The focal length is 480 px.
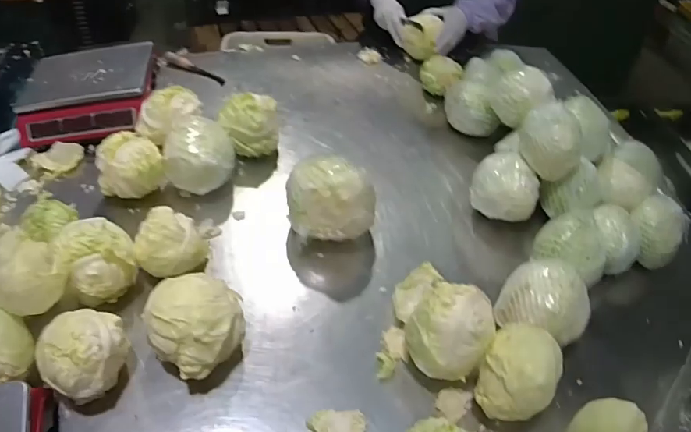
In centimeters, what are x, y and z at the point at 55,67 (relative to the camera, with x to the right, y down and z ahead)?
(-69.5, -37.7, 98.2)

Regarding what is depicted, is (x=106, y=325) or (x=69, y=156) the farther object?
(x=69, y=156)

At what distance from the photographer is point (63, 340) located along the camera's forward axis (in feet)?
1.64

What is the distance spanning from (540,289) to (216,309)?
0.45m

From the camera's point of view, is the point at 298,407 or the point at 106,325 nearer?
the point at 106,325

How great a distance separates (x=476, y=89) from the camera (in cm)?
103.8

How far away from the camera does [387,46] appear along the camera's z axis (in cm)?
140.4

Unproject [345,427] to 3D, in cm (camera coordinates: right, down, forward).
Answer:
(0.8, 27.4, 58.4)

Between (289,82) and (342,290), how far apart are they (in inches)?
24.34

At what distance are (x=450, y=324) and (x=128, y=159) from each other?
57.5cm

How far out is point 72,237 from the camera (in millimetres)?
589

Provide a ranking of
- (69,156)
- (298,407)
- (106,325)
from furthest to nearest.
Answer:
1. (69,156)
2. (298,407)
3. (106,325)

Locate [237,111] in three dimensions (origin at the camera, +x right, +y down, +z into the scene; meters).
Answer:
(-0.195, -0.195, 0.858)

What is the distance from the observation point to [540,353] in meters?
0.57

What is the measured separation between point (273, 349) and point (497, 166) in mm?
517

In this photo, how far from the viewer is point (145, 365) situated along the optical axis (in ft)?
2.04

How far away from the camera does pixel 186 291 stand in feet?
1.91

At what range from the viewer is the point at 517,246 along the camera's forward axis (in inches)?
36.28

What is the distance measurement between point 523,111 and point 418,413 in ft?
2.05

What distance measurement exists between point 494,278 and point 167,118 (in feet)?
2.27

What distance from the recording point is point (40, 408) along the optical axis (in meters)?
0.48

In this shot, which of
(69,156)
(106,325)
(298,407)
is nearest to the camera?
(106,325)
